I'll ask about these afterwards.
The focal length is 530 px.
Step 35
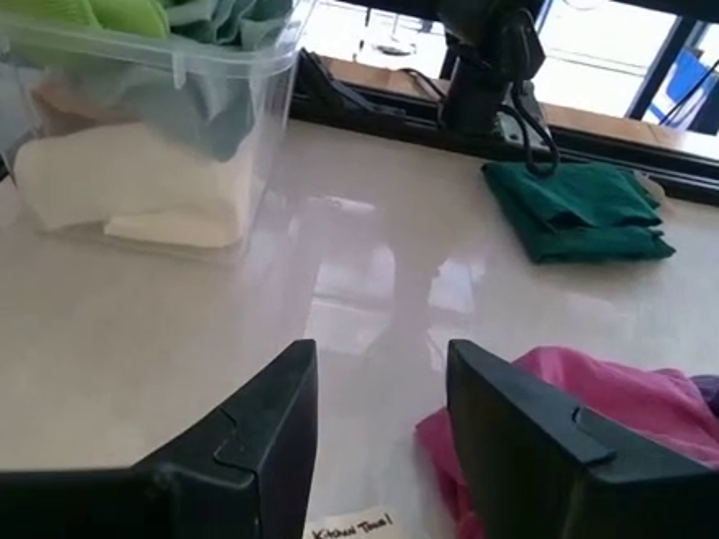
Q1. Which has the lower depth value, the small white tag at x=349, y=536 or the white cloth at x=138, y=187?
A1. the small white tag

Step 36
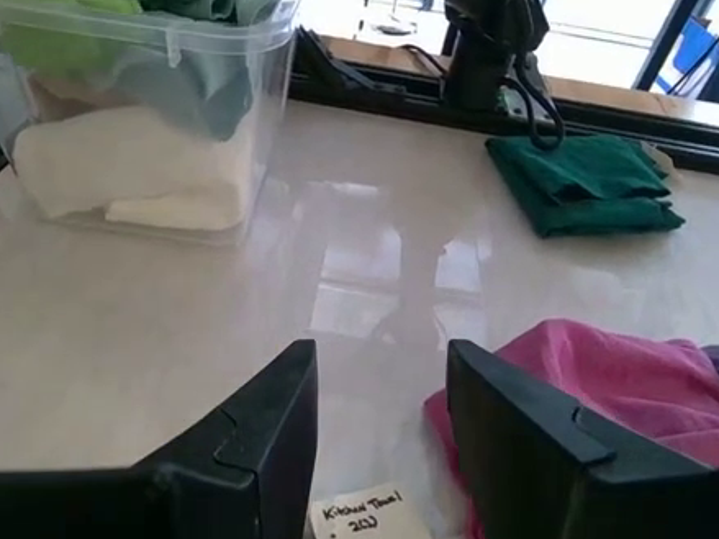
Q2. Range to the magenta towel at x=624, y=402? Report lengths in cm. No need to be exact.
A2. about 24 centimeters

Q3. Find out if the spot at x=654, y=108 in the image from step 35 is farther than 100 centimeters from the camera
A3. yes

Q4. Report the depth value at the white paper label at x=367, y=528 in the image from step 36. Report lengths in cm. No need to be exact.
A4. about 23 centimeters

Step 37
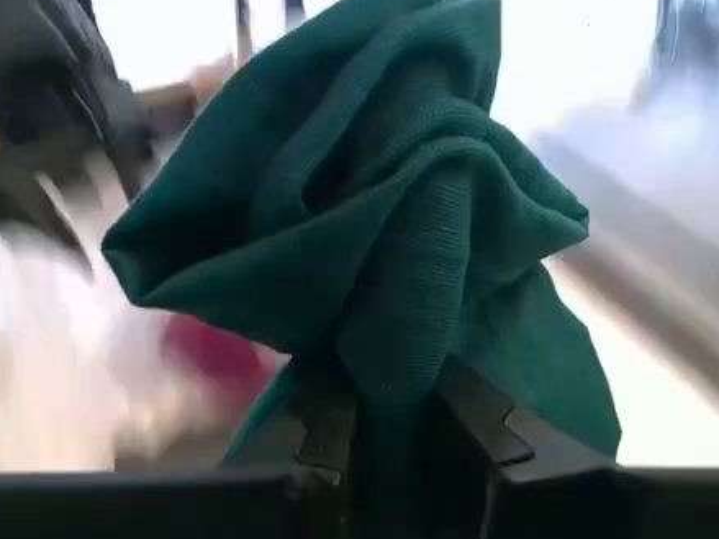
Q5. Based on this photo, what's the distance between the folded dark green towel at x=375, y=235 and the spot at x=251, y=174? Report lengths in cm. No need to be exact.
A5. about 3 centimeters

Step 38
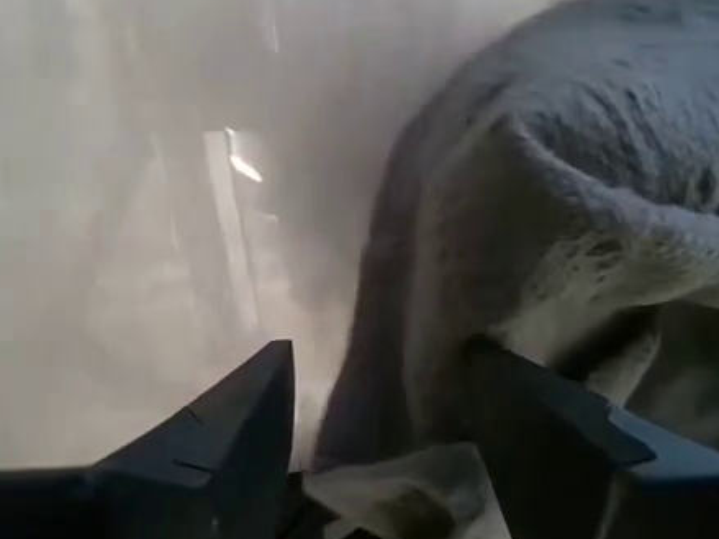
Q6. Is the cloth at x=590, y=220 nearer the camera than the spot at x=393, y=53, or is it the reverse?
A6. the cloth at x=590, y=220

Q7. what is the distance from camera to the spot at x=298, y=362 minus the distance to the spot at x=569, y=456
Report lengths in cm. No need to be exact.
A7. about 22 centimeters

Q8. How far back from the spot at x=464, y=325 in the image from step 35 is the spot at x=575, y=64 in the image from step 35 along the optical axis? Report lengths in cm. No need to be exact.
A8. about 266 centimeters

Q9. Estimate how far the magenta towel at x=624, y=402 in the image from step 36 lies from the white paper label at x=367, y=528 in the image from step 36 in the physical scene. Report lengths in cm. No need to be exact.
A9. about 13 centimeters

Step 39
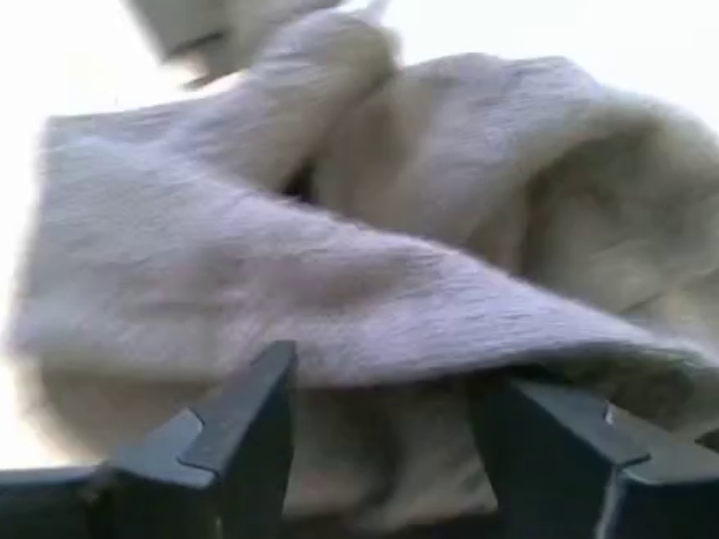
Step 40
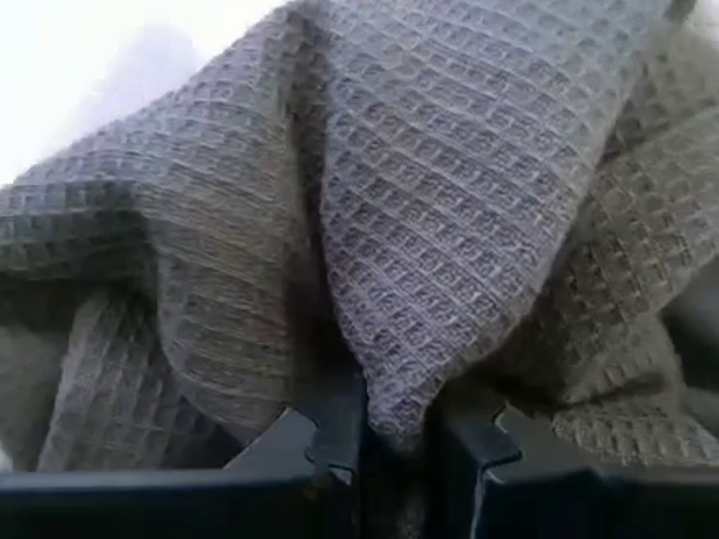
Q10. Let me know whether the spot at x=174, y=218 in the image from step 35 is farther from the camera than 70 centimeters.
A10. no

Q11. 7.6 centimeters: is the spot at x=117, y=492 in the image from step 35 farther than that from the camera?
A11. no

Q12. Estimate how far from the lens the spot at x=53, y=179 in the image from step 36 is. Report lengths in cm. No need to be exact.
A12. about 32 centimeters

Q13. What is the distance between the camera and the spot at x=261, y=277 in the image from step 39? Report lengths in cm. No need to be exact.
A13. about 12 centimeters

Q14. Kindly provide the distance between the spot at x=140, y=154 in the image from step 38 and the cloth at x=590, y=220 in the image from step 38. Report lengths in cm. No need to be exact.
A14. about 19 centimeters

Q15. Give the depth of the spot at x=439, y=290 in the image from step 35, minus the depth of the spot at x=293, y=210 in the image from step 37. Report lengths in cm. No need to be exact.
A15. 28 centimeters

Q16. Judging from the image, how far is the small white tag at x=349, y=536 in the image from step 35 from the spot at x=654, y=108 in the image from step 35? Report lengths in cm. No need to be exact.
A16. about 269 centimeters

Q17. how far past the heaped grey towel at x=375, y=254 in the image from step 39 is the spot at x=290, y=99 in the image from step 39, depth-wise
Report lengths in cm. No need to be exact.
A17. about 4 centimeters

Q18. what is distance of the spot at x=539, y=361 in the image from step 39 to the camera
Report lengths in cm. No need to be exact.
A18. about 9 centimeters

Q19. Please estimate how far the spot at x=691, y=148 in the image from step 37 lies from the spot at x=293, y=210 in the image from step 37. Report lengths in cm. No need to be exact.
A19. about 274 centimeters

